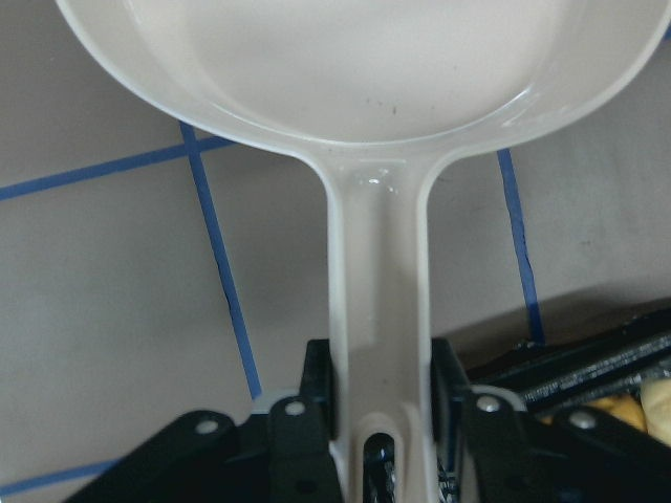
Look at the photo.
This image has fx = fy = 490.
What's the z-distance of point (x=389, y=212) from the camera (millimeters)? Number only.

157

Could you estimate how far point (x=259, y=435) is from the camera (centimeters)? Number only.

10.3

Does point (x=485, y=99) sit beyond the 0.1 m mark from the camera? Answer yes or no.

yes

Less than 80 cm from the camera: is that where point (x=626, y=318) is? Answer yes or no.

yes

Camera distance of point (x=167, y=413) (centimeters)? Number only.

40.7

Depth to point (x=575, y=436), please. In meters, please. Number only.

0.101

